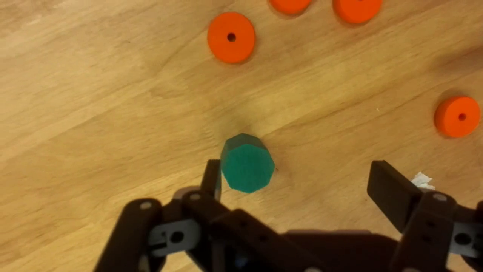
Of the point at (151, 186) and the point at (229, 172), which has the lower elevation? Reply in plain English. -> The one that's lower is the point at (151, 186).
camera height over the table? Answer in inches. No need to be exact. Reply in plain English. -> The camera is 9 inches above the table.
